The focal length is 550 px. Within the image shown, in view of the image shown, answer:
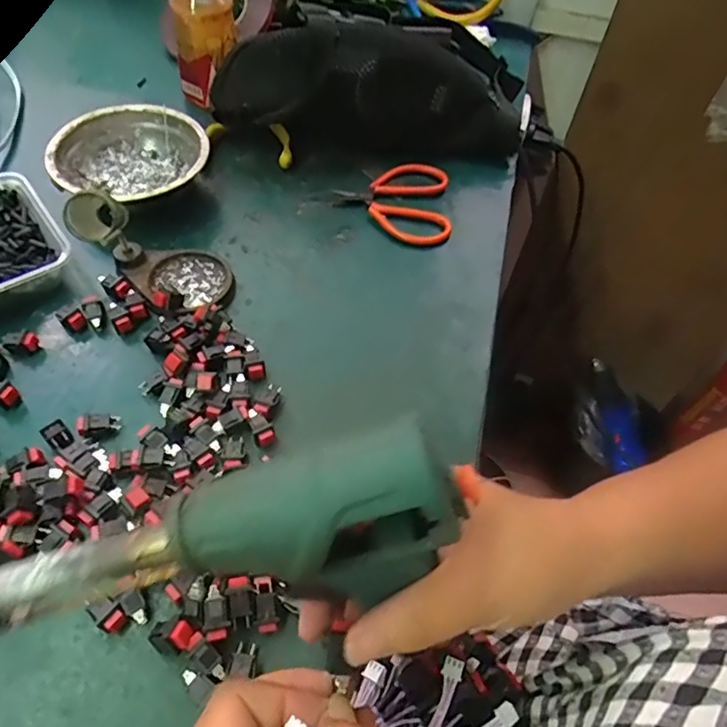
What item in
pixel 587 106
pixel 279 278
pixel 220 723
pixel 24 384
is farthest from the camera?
pixel 587 106

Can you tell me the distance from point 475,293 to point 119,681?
34.6cm

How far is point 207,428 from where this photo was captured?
34.6 centimetres

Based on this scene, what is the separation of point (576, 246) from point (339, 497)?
84.6 centimetres

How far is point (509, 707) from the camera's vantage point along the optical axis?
0.824ft

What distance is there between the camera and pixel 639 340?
0.98 m

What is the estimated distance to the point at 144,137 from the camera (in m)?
0.49

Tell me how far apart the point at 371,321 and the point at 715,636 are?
298 millimetres

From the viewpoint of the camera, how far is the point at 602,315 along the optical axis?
961 millimetres

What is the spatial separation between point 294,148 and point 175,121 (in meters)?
0.11

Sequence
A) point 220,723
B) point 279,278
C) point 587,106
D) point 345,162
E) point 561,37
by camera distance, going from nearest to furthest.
point 220,723 → point 279,278 → point 345,162 → point 561,37 → point 587,106

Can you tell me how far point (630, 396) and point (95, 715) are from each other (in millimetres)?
1002

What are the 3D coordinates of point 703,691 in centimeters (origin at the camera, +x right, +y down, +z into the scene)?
(11.1, 10.8, 18.0)

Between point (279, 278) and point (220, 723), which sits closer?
point (220, 723)

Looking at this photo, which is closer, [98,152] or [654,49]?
[98,152]

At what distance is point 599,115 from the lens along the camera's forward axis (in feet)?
2.27

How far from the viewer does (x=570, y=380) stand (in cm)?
103.1

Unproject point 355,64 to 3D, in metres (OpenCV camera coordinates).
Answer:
(-0.007, -0.279, 0.513)

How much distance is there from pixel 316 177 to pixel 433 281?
153 millimetres

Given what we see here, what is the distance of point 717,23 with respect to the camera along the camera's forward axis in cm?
55.3

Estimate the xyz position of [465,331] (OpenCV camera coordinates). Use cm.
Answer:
(7.9, -2.5, 42.3)

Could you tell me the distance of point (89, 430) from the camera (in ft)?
1.12

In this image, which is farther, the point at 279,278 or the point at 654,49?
the point at 654,49
